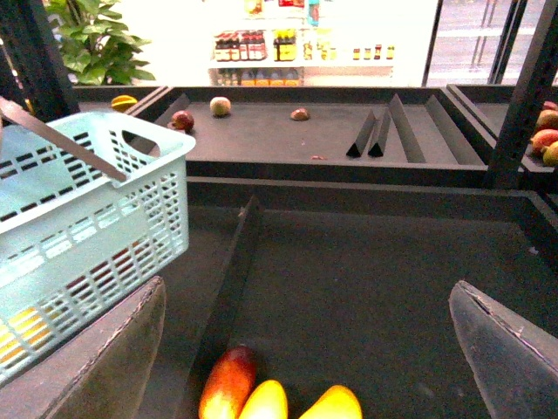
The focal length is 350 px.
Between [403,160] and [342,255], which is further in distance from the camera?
[403,160]

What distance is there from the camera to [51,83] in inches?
32.65

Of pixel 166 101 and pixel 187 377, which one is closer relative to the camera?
pixel 187 377

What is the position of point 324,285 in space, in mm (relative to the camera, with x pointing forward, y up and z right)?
(641, -131, 84)

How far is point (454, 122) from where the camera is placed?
3.908ft

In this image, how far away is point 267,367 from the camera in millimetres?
504

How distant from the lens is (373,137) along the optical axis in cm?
116.3

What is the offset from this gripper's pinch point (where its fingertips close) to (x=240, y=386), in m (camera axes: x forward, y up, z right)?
(0.341, -0.198, -0.058)

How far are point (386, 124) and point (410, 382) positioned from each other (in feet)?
3.208

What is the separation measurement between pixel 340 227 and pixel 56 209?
56.4 centimetres

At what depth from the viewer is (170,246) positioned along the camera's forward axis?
1.740 feet

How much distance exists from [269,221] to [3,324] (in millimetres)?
523

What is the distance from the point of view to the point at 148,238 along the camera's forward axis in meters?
0.481

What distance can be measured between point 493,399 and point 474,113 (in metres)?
1.262

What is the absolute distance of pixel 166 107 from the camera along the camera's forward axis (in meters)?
1.441

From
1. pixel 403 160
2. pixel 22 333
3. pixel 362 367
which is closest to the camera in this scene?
pixel 22 333

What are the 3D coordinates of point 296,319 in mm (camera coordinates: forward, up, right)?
(577, -175, 28)

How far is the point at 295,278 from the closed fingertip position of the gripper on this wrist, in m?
0.565

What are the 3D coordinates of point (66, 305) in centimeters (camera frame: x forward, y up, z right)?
(41.7, -11.1, -25.7)

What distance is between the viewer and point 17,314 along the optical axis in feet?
1.210

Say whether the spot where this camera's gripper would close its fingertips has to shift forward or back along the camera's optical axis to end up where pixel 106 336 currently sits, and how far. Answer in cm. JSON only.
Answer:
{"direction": "back", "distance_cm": 2.7}

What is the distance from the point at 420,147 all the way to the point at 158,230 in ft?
2.957

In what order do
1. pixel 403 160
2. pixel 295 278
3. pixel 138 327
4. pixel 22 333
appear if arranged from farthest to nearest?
pixel 403 160, pixel 295 278, pixel 22 333, pixel 138 327

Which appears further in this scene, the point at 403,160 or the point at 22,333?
the point at 403,160

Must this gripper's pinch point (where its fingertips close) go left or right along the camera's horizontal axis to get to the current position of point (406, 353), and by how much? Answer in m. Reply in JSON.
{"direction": "right", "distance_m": 0.185}

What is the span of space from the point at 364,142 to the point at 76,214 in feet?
3.088

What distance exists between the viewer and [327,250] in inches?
28.28
